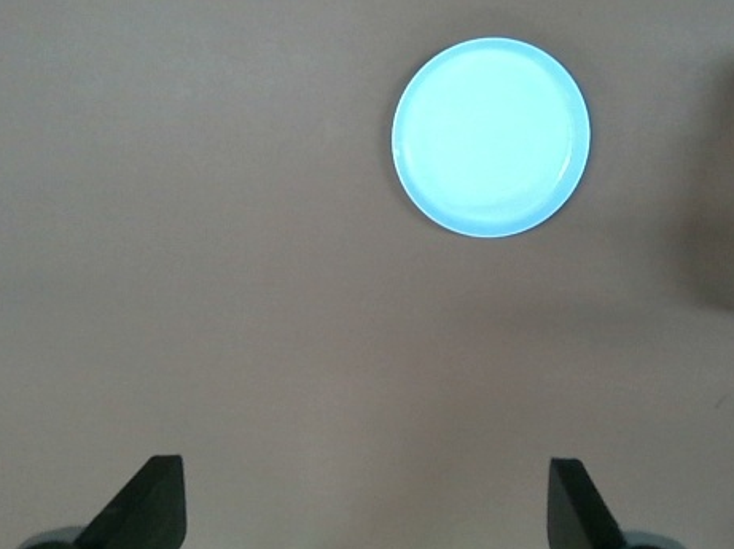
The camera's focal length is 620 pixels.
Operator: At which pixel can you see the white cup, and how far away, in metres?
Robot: no white cup visible
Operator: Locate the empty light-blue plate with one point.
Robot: column 492, row 137
